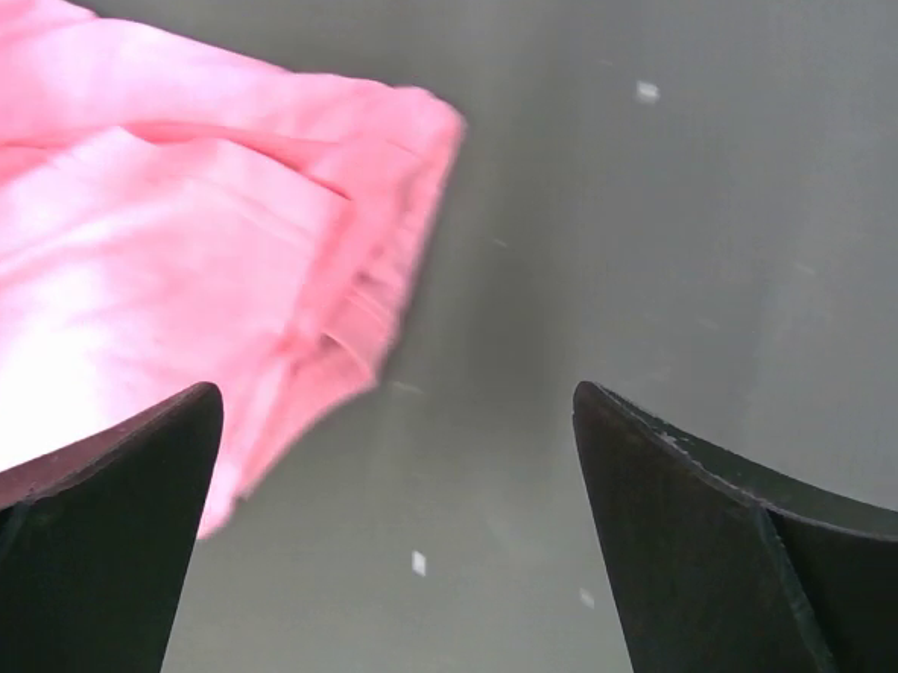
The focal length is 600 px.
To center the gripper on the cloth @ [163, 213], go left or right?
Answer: Left.
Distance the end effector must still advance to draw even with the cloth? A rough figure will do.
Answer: 86 millimetres.
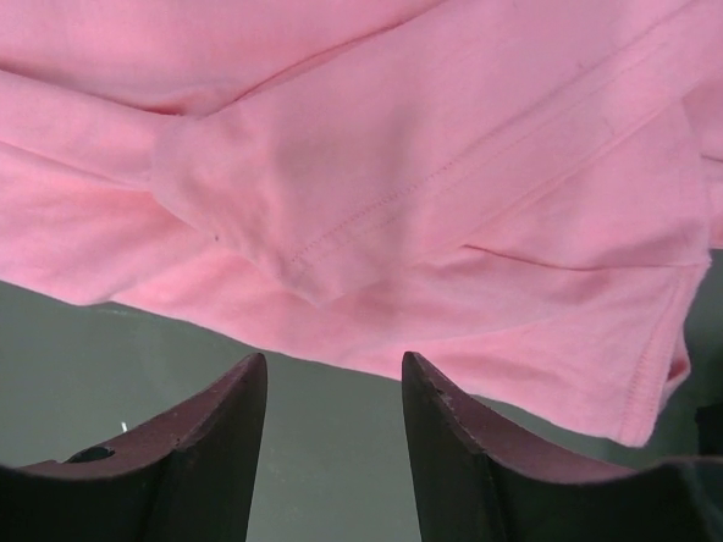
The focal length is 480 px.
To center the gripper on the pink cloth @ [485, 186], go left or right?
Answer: Right.
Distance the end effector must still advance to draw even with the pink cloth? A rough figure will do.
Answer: 59 millimetres.
